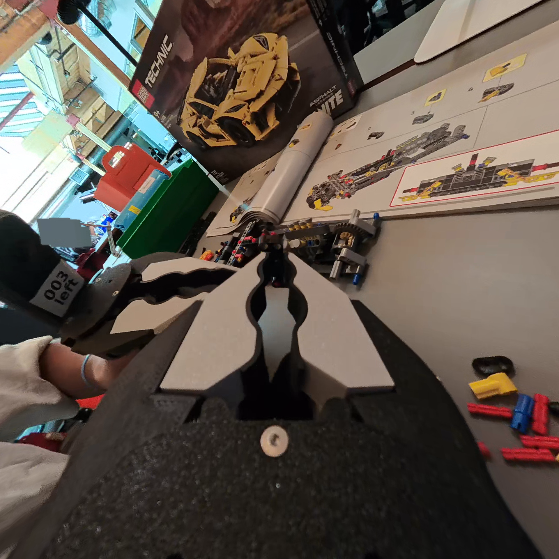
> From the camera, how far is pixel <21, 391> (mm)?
About 238 mm.
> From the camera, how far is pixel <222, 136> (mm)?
About 494 mm.
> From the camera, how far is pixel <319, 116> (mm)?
About 351 mm.
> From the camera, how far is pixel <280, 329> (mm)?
About 225 mm.
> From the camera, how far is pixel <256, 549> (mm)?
About 37 mm.
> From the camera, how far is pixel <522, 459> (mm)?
About 96 mm.
